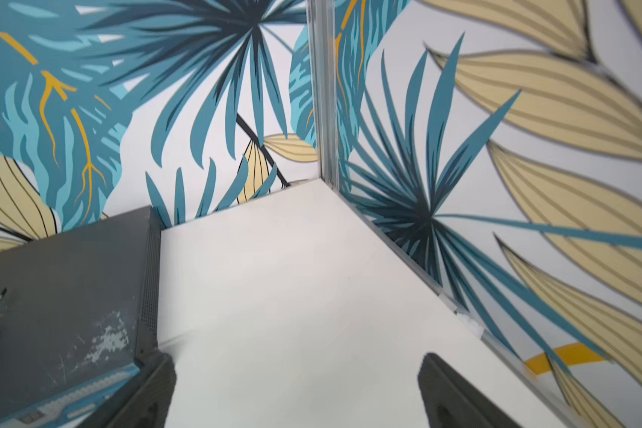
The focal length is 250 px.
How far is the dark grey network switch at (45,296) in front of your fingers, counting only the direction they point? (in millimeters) 182 mm or so.
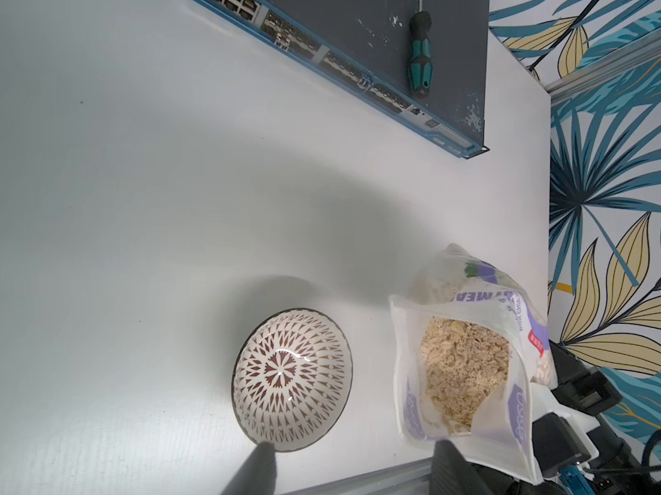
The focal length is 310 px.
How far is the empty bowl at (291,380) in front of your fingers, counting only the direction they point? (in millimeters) 174 mm or so.
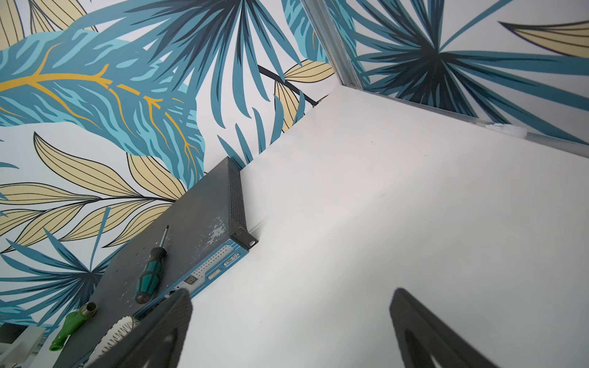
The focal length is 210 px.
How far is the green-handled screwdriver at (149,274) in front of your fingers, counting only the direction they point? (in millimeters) 170 mm or so.
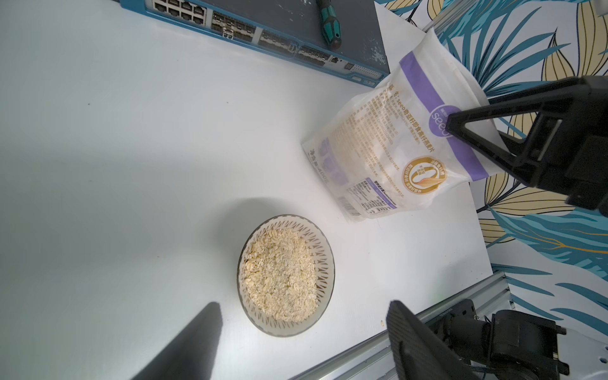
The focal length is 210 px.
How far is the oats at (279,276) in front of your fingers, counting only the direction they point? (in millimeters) 103 mm or so.
